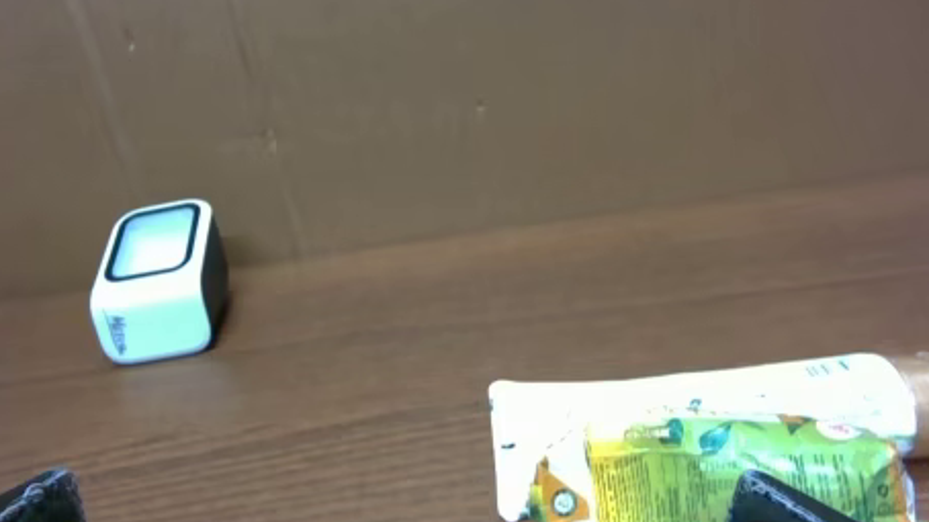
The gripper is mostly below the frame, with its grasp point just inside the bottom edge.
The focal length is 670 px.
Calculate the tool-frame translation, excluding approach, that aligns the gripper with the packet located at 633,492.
91mm to the right; 120mm down
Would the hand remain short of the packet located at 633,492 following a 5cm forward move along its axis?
yes
